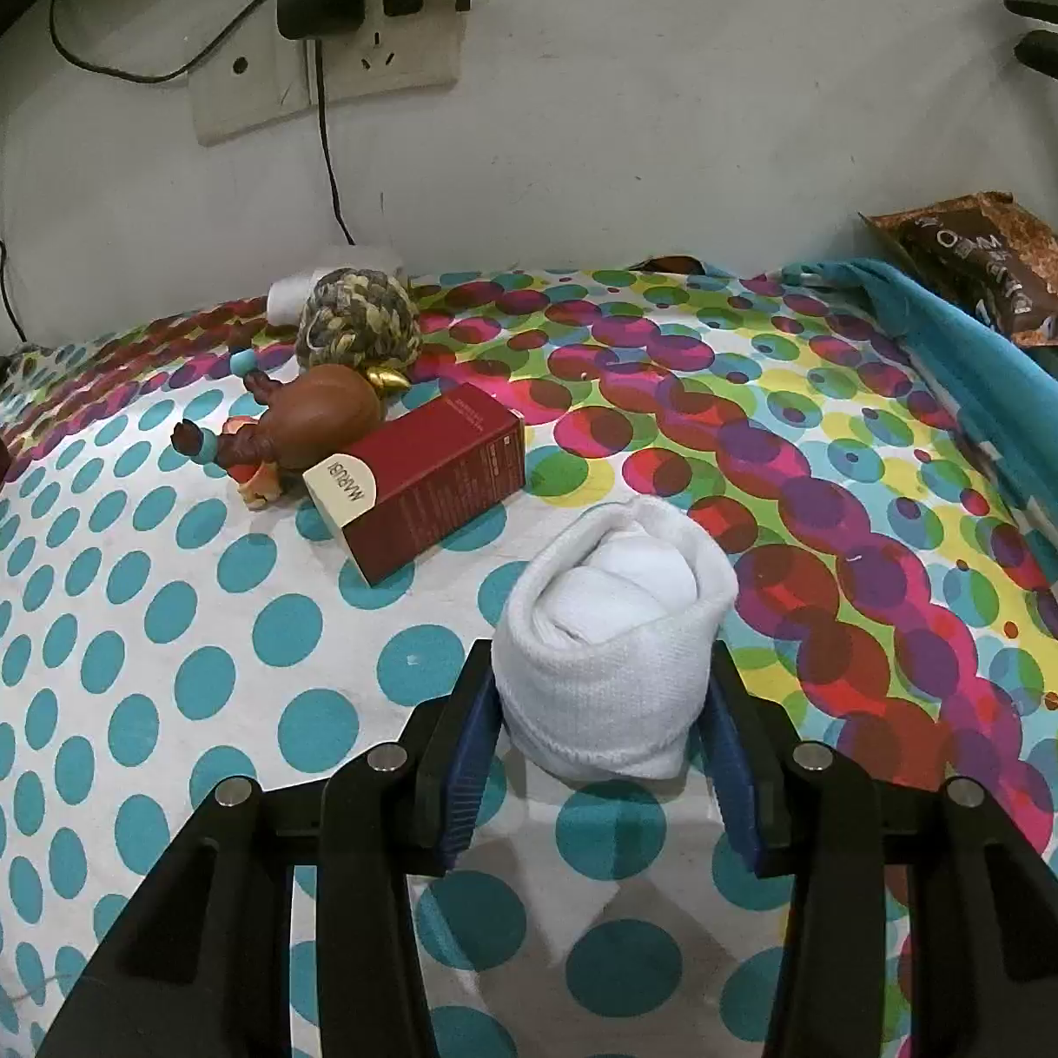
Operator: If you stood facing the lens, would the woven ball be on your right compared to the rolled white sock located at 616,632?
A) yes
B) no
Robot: A
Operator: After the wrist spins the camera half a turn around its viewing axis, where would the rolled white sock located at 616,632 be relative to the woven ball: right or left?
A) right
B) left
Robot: B
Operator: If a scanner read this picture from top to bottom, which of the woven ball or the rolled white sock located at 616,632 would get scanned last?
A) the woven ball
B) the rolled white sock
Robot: B
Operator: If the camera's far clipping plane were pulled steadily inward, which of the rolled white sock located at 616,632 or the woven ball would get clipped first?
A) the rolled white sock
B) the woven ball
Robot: B
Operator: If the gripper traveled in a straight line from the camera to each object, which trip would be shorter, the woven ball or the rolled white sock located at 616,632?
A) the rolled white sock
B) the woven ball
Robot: A
